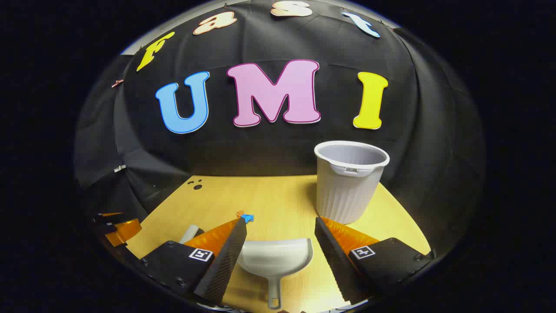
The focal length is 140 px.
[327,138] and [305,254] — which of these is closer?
[305,254]

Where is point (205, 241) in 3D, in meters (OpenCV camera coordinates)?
(-0.062, 0.078, 0.086)

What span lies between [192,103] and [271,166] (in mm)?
531

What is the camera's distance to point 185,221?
15.88 inches

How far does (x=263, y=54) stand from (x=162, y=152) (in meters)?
0.830

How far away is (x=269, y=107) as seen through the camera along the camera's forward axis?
53.8cm

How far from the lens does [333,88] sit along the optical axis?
0.481 meters

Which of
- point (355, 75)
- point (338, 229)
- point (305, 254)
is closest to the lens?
point (338, 229)

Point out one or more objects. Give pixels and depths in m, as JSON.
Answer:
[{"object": "ribbed grey garbage bin", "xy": [349, 180], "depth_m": 0.294}, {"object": "grey dustpan", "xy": [274, 261], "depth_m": 0.277}, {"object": "desktop", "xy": [269, 195], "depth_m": 0.589}]

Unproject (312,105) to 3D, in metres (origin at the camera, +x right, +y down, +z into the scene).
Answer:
(0.142, -0.258, 0.528)

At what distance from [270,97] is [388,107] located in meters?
0.578

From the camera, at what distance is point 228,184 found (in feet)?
2.247

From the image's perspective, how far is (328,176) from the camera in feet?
1.103

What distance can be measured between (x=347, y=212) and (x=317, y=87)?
1.749 ft

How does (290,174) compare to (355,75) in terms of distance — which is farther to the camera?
(290,174)

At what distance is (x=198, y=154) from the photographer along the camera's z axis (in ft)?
2.183

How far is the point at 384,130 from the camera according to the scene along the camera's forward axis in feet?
1.798

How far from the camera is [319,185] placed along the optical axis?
403 millimetres
